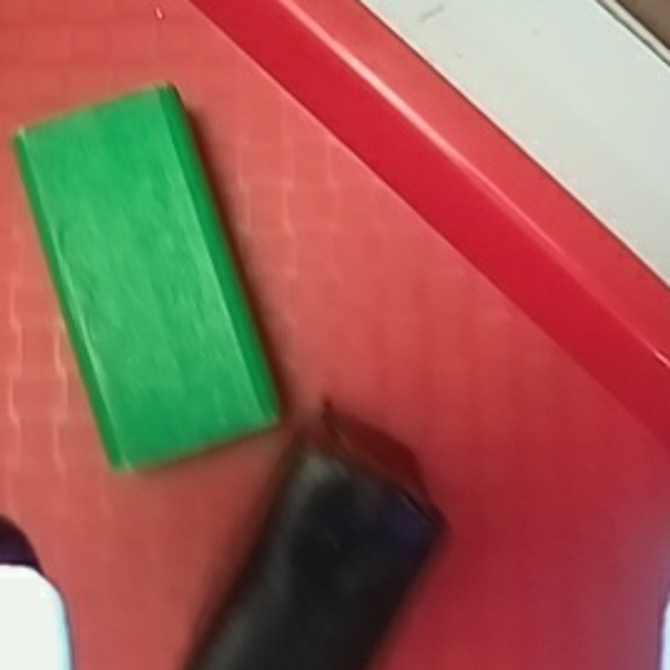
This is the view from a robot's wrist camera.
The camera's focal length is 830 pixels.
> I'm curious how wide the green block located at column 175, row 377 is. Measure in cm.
2.8 centimetres
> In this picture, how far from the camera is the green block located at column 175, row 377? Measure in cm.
13.3 centimetres
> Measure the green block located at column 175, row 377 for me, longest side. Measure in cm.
5.9 centimetres
